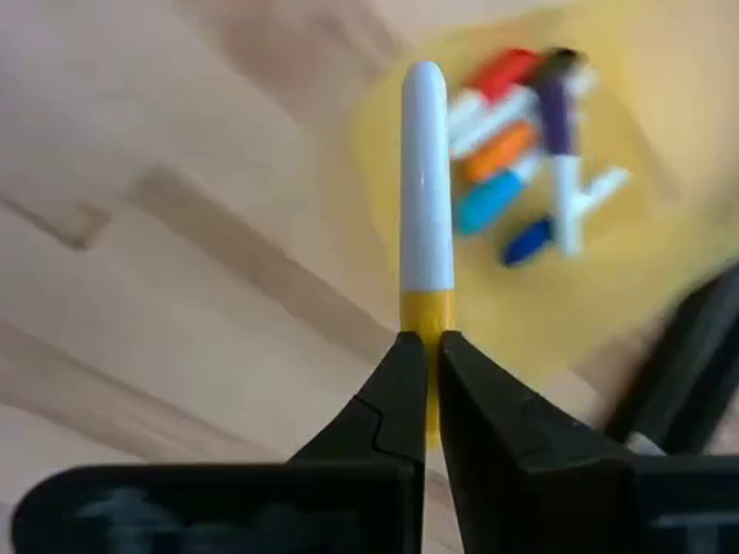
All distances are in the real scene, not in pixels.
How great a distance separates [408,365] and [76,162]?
15.1 centimetres

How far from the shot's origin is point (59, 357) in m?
0.184

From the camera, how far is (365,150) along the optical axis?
216 millimetres

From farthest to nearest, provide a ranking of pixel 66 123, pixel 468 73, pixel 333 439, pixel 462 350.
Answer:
pixel 468 73, pixel 66 123, pixel 462 350, pixel 333 439

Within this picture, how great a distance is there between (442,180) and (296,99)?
0.111m

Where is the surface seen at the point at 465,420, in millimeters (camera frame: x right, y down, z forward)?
(16, 23, 80)

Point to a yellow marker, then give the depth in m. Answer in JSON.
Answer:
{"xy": [425, 194], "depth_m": 0.112}

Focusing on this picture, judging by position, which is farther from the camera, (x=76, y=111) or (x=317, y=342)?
(x=317, y=342)

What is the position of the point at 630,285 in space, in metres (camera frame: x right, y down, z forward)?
(0.155, 0.005, 0.290)

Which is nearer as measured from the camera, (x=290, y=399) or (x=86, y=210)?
(x=86, y=210)

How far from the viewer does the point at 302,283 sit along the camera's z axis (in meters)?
0.215

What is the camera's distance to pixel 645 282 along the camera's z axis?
0.295 m

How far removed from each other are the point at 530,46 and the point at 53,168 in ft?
0.691

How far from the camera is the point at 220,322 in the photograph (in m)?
0.204

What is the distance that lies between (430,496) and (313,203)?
161 millimetres

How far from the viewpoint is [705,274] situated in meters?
0.316

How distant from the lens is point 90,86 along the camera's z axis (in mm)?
175

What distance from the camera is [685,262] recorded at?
0.307 metres
